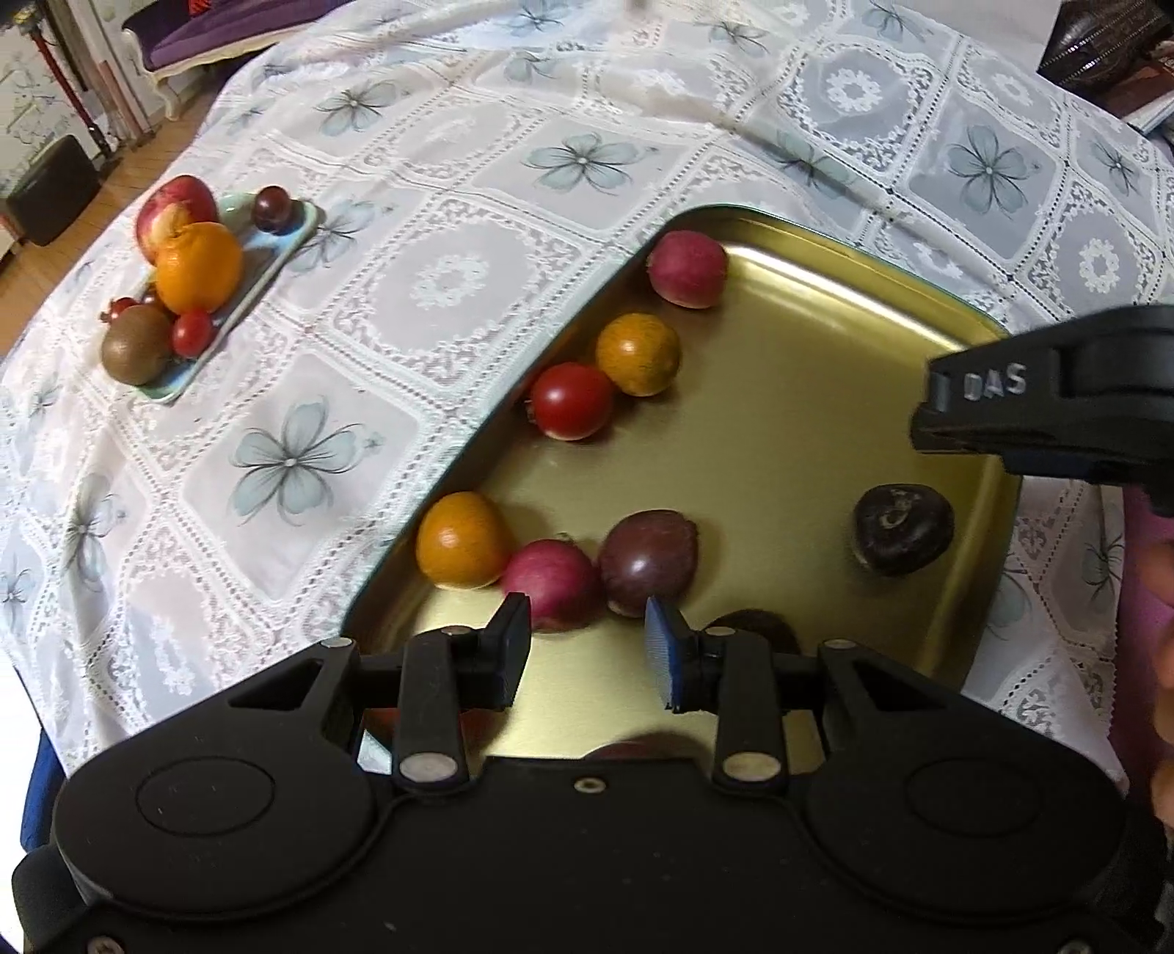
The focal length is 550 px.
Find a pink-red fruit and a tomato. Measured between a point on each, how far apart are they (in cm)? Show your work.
Pink-red fruit: pixel (551, 591), depth ≈ 18.7 cm
Tomato: pixel (571, 400), depth ≈ 22.7 cm
Gap in the image plane ≈ 7.2 cm
Depth gap = 22.7 − 18.7 = 4.0 cm
Total distance = √(gap in the image plane² + depth gap²) = √(7.2² + 4.0²) = 8.2 cm
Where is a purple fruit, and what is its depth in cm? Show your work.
Pixel: (646, 561)
Edges: (599, 572), (699, 553)
Apparent span = √((699 − 599)² + (572 − 553)²) = 102 px
True span ≈ 3.7 cm
Distance = focal length × true span ÷ apparent span = 550 × 3.7 ÷ 102 = 20.0 cm
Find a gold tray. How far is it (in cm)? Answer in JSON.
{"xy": [807, 410], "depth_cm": 24.7}
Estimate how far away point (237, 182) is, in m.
0.36
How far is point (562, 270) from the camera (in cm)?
28.7
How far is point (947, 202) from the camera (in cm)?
32.5
